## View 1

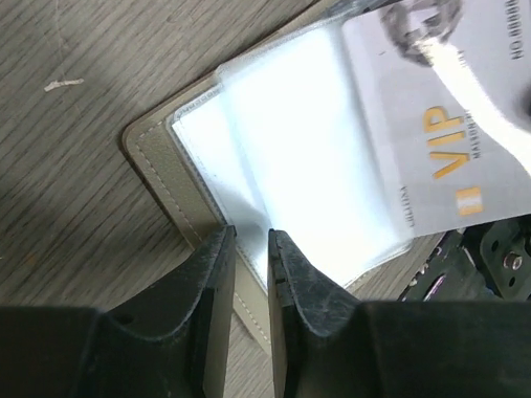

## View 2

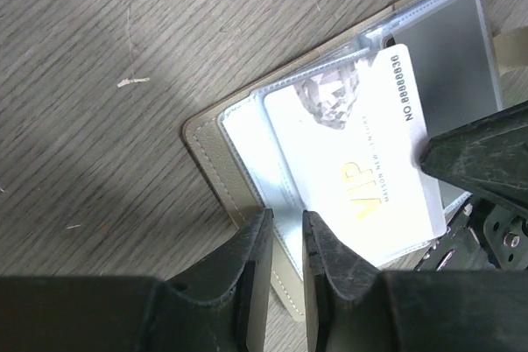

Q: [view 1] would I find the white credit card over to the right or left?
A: right
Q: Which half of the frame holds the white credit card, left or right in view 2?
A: right
